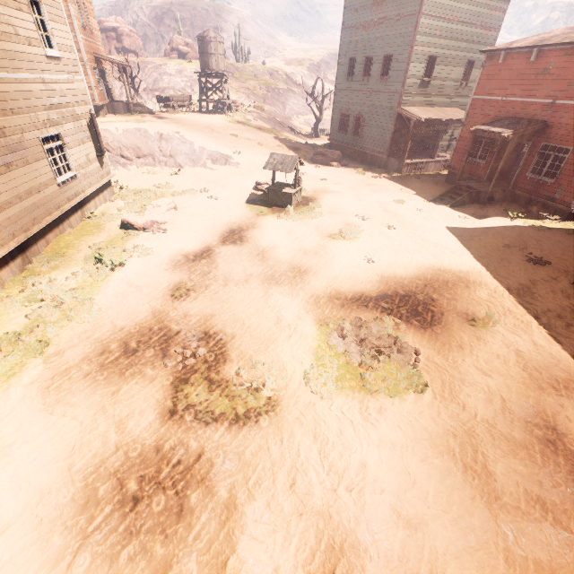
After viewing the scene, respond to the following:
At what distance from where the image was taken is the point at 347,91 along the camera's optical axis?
24.1m

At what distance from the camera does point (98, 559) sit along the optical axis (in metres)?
3.73

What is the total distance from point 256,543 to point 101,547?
2.06 metres

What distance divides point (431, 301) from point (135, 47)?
64468 millimetres

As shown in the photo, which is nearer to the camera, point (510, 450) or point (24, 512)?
point (24, 512)

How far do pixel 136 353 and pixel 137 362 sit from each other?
273mm

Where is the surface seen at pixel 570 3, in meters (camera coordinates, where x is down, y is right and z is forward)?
(-71.34, 71.34, 72.12)

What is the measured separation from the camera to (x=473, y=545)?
4.00 meters

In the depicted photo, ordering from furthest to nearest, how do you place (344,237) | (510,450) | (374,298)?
(344,237) > (374,298) > (510,450)

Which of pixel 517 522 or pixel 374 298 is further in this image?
pixel 374 298

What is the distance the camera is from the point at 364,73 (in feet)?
72.8

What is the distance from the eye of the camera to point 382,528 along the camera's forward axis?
411 centimetres

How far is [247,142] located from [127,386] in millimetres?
23450

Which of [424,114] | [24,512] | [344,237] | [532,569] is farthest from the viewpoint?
[424,114]

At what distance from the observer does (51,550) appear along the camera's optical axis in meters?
3.79

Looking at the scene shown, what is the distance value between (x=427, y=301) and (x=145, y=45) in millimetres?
82161

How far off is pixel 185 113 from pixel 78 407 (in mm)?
31371

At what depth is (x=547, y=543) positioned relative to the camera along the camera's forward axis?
405cm

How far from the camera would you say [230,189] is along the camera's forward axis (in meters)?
16.8

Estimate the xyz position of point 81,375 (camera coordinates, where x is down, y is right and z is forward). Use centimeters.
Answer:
(185, -431, 601)

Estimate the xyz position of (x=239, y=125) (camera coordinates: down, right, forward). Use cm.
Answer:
(-1654, -481, 2933)

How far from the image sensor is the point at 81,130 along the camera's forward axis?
12.2m

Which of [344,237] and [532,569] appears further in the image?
[344,237]
